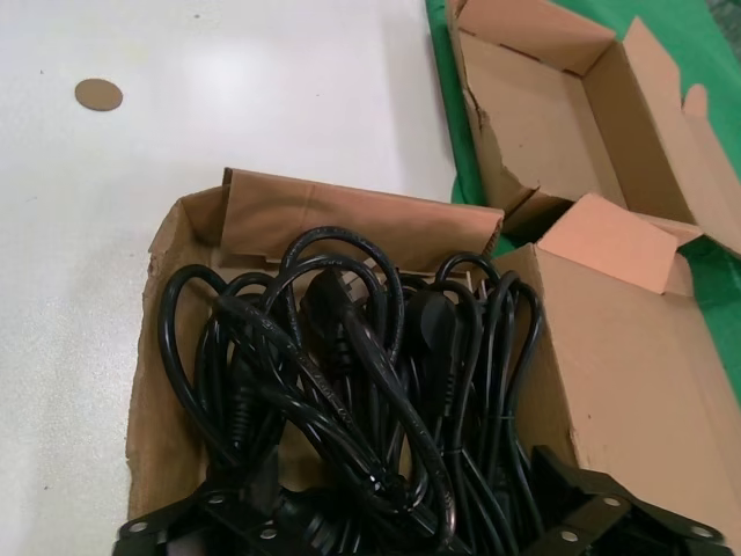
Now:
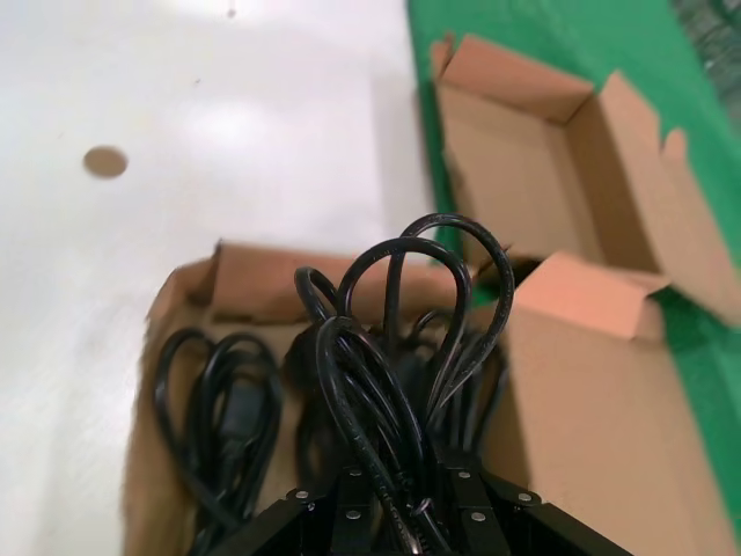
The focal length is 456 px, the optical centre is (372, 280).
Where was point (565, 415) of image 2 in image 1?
[600, 366]
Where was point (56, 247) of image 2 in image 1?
[47, 182]
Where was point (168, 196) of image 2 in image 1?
[169, 133]
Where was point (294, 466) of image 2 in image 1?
hidden
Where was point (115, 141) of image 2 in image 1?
[108, 75]
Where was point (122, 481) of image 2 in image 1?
[126, 431]
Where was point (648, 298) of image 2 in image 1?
[679, 251]
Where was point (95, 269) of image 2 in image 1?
[91, 206]
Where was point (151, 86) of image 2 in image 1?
[147, 19]
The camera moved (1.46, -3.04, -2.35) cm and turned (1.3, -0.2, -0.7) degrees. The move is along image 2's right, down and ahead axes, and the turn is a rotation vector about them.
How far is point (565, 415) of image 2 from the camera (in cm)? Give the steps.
Match in image 1: (600, 366)
Lens distortion: small
Corrected for the turn = (600, 366) rotated by (-1.3, 0.2, 0.7) degrees = (602, 380)
Parallax in x = 602 − 565 = 37 px
Pixels from centre = 602 − 372 = 230 px
Depth = (focal length × move right − pixels from centre × move ahead) / parallax = (456 × 1.46 − 230 × (-2.35)) / 37 = (665.76 − (-540.5)) / 37 = 1206.26 / 37 = 32.6 cm
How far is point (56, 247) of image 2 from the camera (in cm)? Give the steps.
Match in image 1: (47, 182)
Lens distortion: small
Corrected for the turn = (47, 182) rotated by (-1.3, 0.2, 0.7) degrees = (52, 189)
Parallax in y = 189 − 247 = -58 px
Pixels from centre = 189 − 280 = -91 px
Depth = (focal length × move down − pixels from centre × move ahead) / parallax = (456 × (-3.04) − (-91) × (-2.35)) / (-58) = (-1386.24 − 213.85) / (-58) = -1600.09 / (-58) = 27.6 cm
